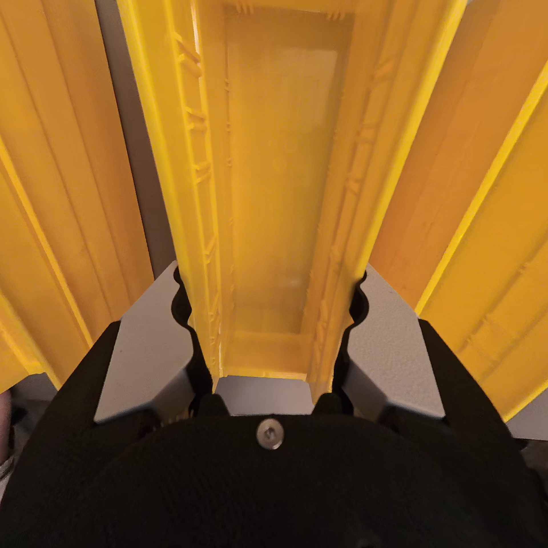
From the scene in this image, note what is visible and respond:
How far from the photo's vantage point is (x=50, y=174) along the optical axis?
112 mm

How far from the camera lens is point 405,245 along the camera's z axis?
0.142 meters

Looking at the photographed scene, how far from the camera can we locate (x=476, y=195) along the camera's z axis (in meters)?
0.091

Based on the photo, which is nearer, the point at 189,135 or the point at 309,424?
the point at 309,424

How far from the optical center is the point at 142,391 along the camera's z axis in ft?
0.204

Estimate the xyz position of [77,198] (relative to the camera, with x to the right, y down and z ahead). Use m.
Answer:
(-0.110, -0.042, 0.129)

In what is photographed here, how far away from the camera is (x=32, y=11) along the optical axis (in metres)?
0.100

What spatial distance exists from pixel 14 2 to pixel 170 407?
0.168 meters

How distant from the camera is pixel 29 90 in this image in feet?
0.328

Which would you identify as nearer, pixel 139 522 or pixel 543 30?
pixel 139 522

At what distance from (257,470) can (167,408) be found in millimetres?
32

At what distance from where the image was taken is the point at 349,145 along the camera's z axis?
0.419ft

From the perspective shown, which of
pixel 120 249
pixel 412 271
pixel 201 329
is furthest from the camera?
pixel 120 249

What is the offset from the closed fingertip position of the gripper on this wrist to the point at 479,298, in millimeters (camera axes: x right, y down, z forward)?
(171, 33, 37)

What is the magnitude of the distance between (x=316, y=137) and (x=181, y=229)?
0.123m

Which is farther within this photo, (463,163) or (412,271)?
(412,271)

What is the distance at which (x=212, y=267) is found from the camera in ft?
0.496

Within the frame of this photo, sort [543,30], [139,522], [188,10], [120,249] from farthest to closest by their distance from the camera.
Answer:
[120,249] > [188,10] > [543,30] > [139,522]

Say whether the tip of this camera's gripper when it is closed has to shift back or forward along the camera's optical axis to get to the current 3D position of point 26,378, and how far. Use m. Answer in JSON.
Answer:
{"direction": "forward", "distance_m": 0.190}

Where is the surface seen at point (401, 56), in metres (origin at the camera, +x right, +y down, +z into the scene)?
(0.046, -0.078, 0.083)

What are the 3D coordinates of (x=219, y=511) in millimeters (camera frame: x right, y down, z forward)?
(-9, 41, 40)

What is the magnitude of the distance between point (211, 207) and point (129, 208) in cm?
9.4

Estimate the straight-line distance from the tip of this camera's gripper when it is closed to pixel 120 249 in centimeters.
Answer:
11.7

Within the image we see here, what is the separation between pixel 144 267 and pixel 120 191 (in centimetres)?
7.2

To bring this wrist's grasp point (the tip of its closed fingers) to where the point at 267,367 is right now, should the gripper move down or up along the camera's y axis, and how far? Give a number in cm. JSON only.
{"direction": "down", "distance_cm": 10.5}

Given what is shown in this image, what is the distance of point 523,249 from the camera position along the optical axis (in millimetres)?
161

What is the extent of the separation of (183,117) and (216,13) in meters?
0.075
